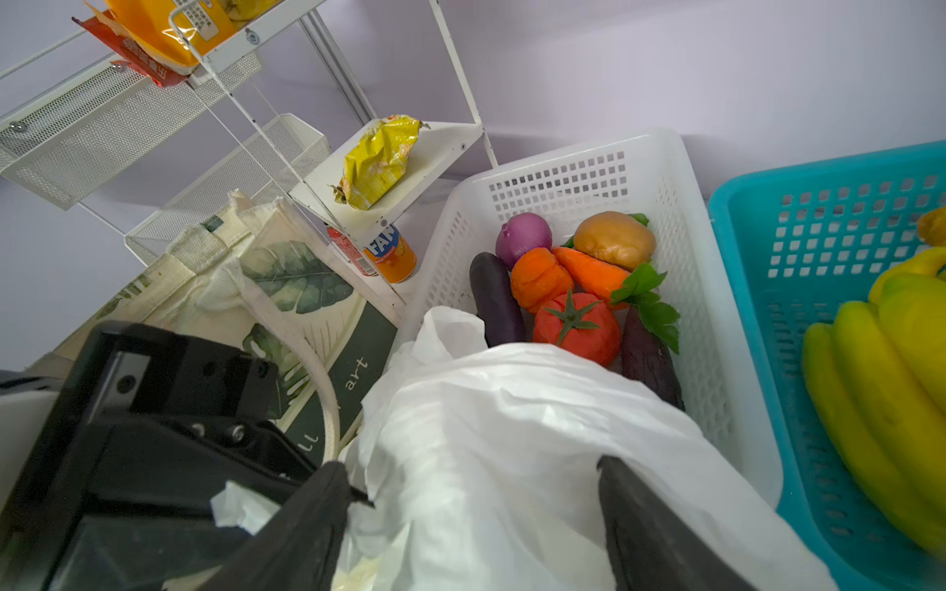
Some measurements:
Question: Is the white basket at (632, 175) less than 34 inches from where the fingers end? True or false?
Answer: true

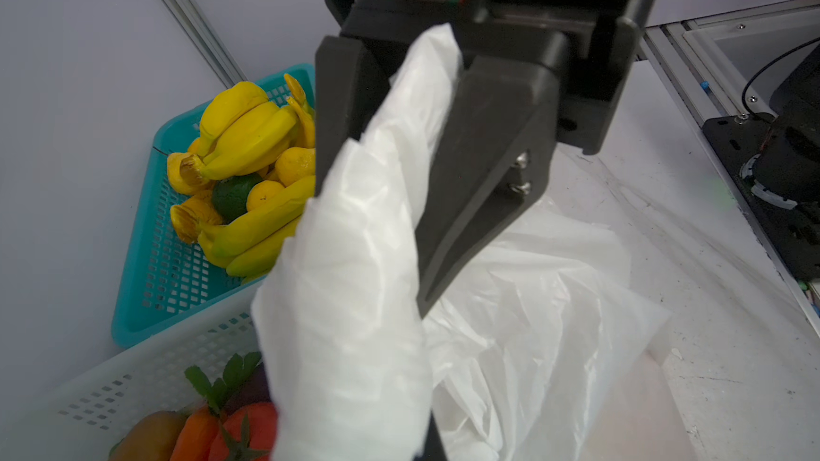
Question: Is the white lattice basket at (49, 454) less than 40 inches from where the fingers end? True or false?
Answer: true

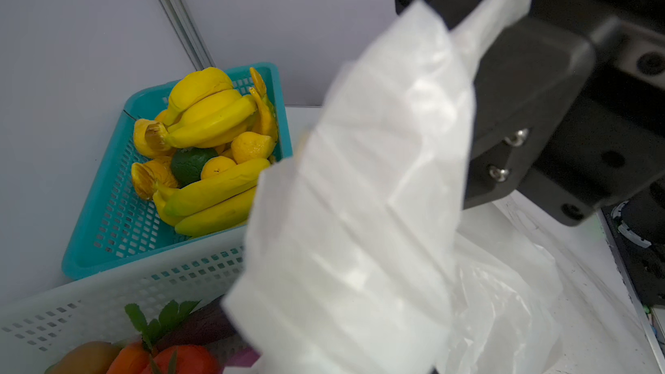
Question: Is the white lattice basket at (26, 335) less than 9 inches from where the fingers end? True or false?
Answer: false

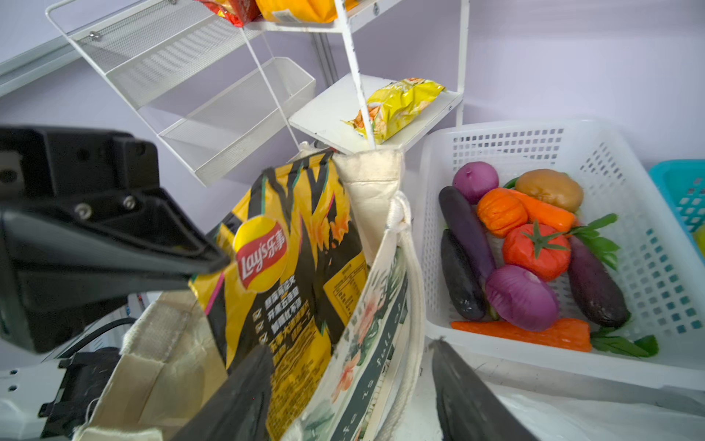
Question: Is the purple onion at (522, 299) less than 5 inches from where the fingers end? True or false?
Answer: false

